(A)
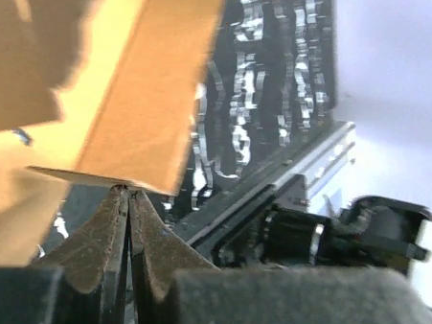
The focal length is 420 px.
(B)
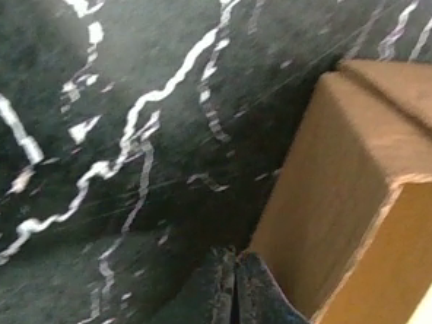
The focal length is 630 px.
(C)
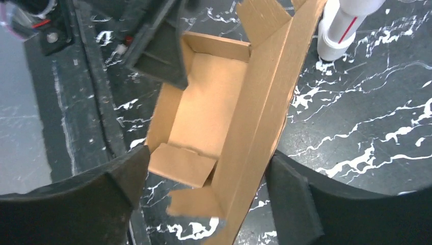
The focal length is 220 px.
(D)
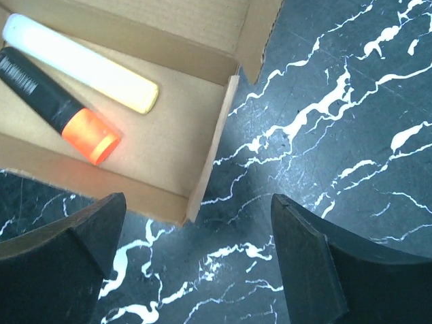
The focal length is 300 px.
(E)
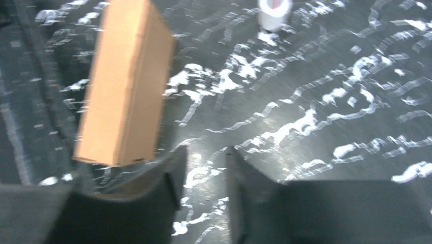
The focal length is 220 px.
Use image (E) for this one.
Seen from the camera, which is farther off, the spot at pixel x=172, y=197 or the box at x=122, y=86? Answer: box at x=122, y=86
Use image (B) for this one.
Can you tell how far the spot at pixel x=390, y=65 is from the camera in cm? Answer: 16.4
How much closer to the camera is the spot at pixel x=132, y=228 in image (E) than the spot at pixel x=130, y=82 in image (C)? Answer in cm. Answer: 31.0
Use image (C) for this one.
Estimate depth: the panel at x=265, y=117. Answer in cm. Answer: 15.6
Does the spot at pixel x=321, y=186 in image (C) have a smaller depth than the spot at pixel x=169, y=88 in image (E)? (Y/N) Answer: Y.
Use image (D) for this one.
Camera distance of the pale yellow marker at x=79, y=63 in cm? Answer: 20.5
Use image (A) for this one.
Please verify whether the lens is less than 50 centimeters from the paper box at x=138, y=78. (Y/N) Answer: Y.
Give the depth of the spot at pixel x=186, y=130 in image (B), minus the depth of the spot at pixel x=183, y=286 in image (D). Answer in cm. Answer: -9.0
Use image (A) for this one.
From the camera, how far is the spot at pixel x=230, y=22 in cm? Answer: 38.6
